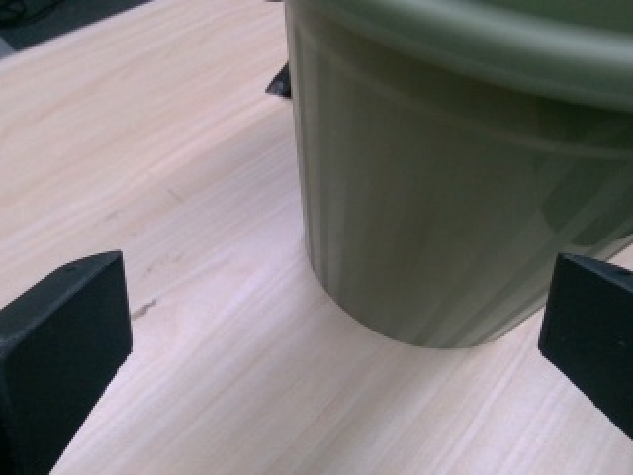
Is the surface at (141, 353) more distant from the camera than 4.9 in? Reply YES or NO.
YES
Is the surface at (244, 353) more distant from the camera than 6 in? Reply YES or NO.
YES
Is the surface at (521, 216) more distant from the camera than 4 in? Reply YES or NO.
YES
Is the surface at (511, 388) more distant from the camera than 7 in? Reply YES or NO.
YES
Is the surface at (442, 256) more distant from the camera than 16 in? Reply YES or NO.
NO
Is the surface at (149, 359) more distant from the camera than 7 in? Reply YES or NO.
YES
